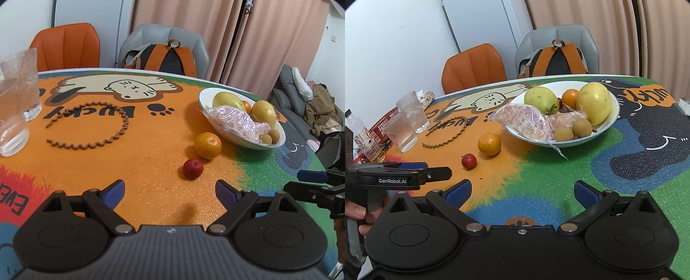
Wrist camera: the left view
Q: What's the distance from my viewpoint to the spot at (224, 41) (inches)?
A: 50.7 in
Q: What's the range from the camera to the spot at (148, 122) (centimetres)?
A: 27.2 cm
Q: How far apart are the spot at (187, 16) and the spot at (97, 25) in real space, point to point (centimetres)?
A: 83.0 cm
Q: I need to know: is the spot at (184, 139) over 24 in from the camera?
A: no
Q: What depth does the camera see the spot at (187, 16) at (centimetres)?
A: 110.6 cm
